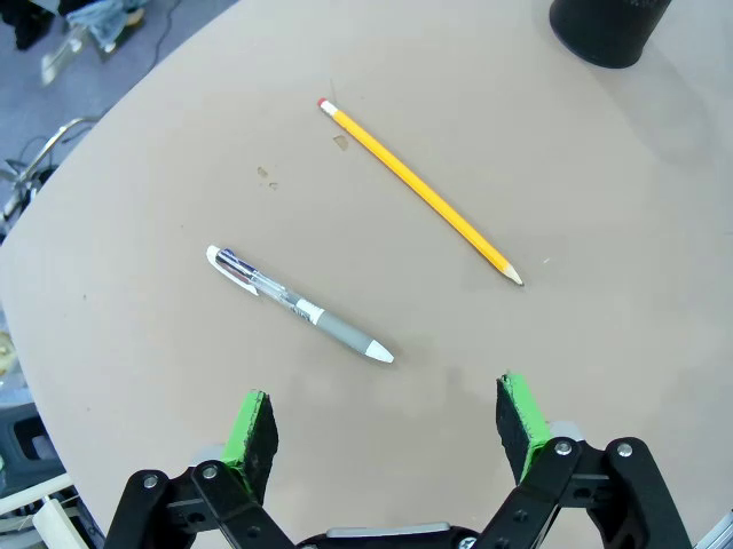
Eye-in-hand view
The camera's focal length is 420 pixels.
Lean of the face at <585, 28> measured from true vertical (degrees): 1
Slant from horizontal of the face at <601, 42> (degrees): 89
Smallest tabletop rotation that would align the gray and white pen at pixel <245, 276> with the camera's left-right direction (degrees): 30
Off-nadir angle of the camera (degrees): 12
